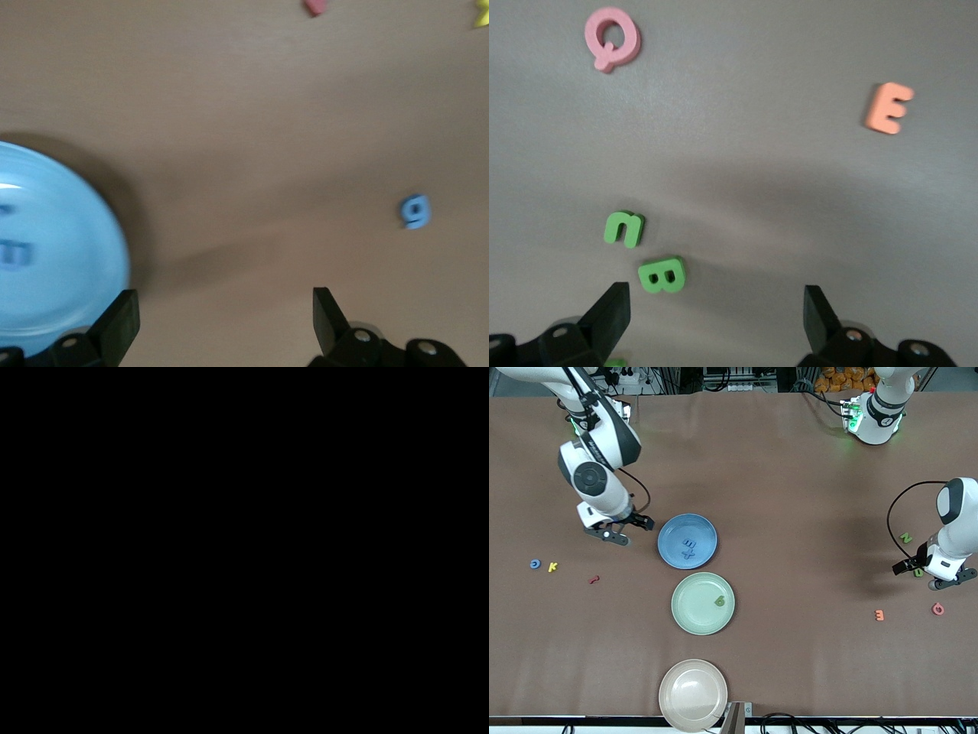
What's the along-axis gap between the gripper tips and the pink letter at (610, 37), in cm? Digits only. 4.7
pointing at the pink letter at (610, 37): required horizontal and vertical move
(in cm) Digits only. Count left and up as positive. [+7.4, +15.9]
